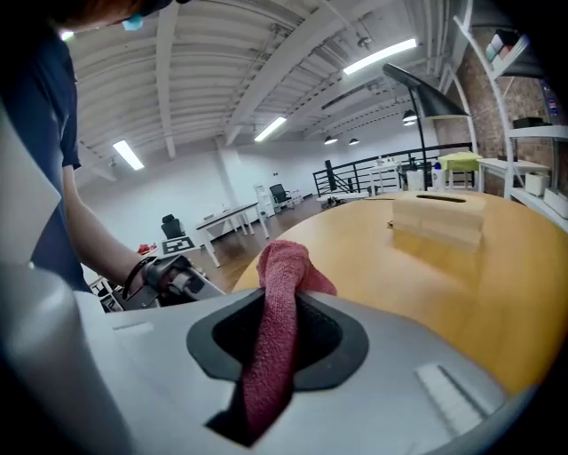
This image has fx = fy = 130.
(1) Please tell me the depth of the red terry cloth located at column 277, row 285 as seen from the camera.
Solution: 0.09 m
(2) From where this photo was taken, how far away is point column 166, row 193?
Solution: 2.91 m
(3) Estimate depth: point column 369, row 193.
Solution: 2.86 m
(4) How far is point column 370, row 199 from the red terry cloth located at column 277, row 285?
Solution: 0.72 m
(5) Point column 370, row 199 is it farther from camera than point column 396, row 139?
Solution: no
(6) Point column 264, row 114 — depth?
Solution: 3.02 m
(7) Point column 277, row 200 is how far from the camera?
Solution: 4.33 m
